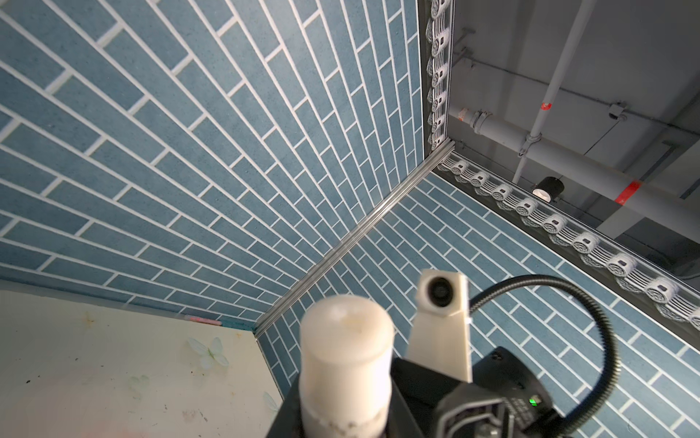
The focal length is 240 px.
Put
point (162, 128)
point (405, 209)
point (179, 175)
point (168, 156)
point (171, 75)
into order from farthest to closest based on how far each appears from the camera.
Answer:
point (405, 209) > point (179, 175) > point (168, 156) > point (162, 128) > point (171, 75)

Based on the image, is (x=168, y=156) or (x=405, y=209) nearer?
(x=168, y=156)

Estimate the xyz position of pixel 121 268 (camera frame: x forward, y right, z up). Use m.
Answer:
(0.478, -0.426, -0.052)

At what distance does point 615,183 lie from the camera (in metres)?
1.712

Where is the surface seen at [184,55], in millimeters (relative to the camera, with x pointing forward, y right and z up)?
(348, -220, 244)

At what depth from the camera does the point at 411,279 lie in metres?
0.768

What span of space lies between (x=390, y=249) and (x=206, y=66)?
65.2 cm

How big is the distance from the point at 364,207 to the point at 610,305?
2.193ft

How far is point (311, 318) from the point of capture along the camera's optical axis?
0.214 ft

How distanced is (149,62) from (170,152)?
120mm

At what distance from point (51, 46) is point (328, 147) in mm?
431

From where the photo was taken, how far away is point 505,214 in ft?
2.442

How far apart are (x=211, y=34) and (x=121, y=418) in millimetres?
541

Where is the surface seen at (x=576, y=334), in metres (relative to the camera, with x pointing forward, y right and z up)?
(0.588, 0.568, -0.211)

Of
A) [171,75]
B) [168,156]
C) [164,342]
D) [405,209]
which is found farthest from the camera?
[405,209]

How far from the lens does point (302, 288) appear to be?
2.854 ft

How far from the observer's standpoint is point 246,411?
571 mm

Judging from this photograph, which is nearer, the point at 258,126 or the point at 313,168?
the point at 258,126

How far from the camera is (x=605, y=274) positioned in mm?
613

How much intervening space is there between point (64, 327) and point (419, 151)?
0.924 metres

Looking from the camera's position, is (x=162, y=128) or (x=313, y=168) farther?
(x=313, y=168)

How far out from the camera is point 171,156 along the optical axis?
1.352 feet

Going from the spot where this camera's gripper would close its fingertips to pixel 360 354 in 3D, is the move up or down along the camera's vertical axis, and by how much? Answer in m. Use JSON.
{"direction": "up", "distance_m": 0.026}

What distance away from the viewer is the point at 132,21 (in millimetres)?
303

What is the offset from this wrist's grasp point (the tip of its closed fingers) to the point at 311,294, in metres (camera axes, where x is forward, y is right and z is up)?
(0.777, -0.103, -0.131)

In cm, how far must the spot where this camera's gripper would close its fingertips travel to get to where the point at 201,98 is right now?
45.0

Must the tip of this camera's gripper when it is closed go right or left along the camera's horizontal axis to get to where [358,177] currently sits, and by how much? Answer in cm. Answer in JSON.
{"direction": "right", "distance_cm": 5.4}
